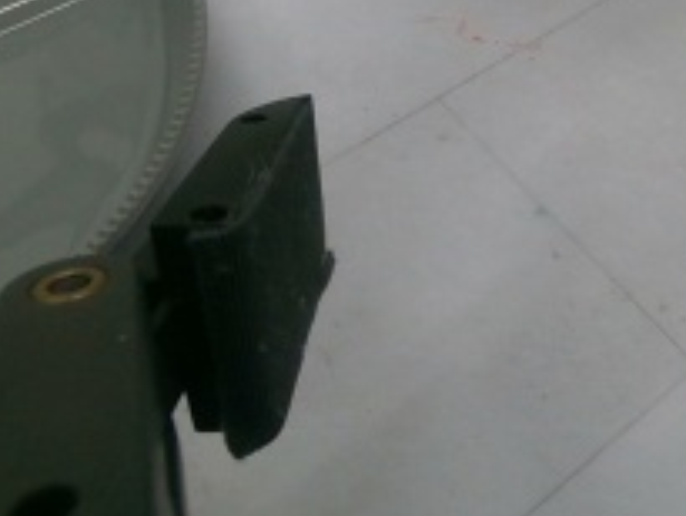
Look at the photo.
### Is the surface at (667, 494) farther from the camera than the surface at (567, 41)?
no

### Taking 10 centimetres as the threshold, is the surface at (426, 8) beyond it from the camera?
yes

### What's the z-distance of the surface at (587, 504) from the camera?
13.9 centimetres

### Quick check: how far is the surface at (266, 11) from the surface at (363, 477)?
13.2 centimetres

### Relative to the camera, is the surface at (266, 11) nearer than the surface at (363, 477)?
no

